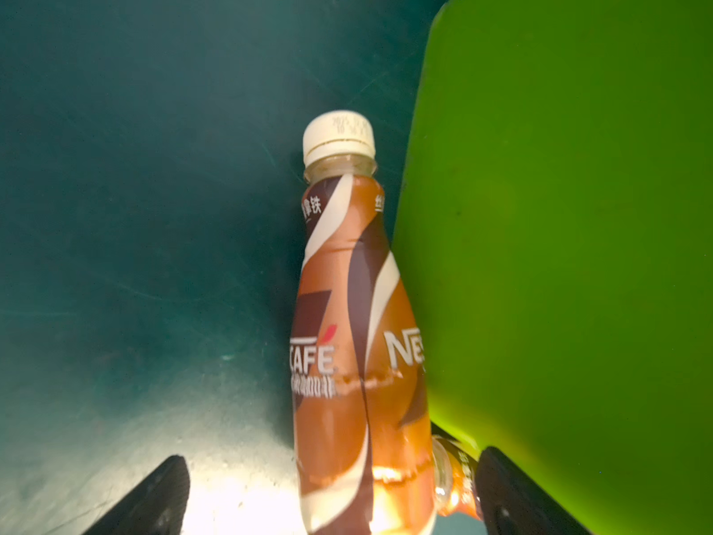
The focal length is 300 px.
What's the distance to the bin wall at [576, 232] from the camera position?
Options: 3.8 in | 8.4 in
3.8 in
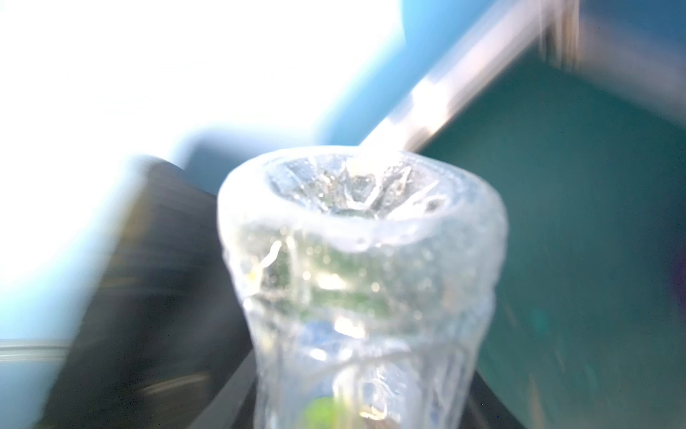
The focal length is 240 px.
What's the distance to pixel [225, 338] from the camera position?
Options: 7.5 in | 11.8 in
7.5 in
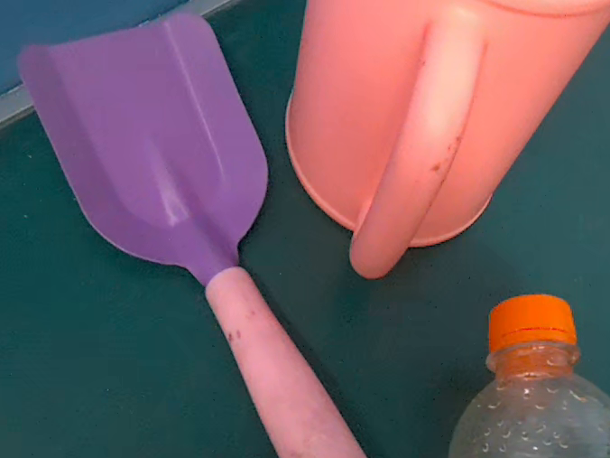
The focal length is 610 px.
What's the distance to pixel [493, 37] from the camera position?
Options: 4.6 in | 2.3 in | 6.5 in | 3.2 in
6.5 in
